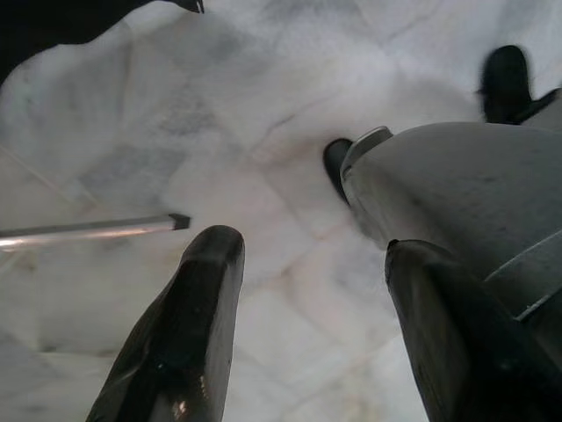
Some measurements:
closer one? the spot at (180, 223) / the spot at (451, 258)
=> In the depth comparison of the spot at (180, 223) and the spot at (451, 258), the closer one is the spot at (451, 258).
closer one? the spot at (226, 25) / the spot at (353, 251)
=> In the depth comparison of the spot at (226, 25) and the spot at (353, 251), the closer one is the spot at (226, 25).
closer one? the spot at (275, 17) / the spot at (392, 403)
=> In the depth comparison of the spot at (275, 17) and the spot at (392, 403), the closer one is the spot at (275, 17).
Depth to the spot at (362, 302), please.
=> From the viewpoint of this photo, the spot at (362, 302) is 26.0 inches away.
